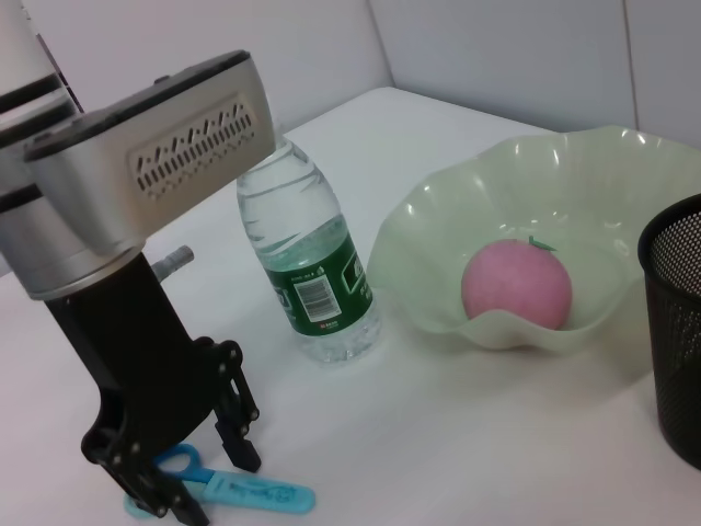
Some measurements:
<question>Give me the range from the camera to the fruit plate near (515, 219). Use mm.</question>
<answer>491</answer>
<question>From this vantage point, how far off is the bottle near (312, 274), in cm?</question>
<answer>40.1</answer>
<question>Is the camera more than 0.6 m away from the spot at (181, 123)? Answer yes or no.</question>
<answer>No.</answer>
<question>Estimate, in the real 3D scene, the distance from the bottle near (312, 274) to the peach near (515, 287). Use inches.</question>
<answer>4.7</answer>
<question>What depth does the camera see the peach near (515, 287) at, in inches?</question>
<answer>14.5</answer>
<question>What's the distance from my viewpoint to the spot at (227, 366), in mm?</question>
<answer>352</answer>
